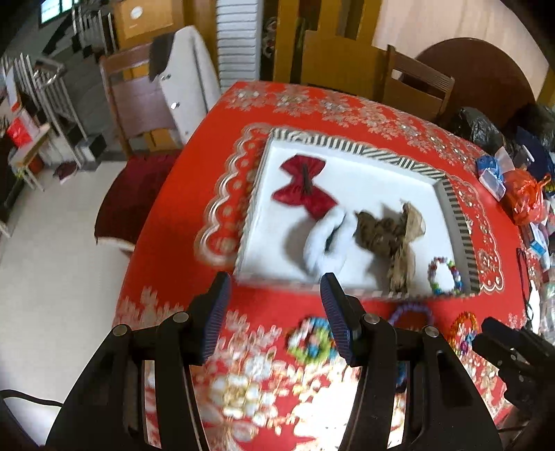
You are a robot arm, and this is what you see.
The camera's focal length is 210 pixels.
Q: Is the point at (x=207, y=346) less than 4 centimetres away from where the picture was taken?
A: no
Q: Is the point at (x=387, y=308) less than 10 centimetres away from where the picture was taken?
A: no
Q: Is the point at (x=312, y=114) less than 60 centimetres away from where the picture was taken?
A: yes
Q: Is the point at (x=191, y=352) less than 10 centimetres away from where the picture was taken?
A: yes
